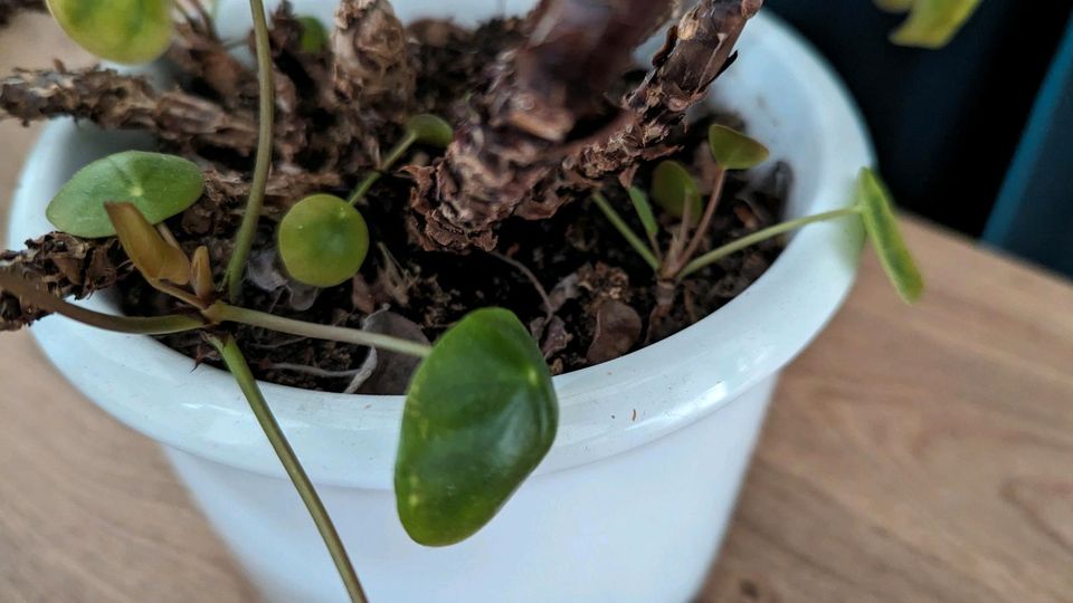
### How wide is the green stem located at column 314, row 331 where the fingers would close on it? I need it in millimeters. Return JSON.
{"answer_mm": 2}

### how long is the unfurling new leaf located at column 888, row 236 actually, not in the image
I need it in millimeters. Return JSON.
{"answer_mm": 23}

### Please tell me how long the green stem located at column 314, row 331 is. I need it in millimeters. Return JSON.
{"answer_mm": 34}

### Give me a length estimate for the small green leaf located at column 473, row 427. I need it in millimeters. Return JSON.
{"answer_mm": 32}

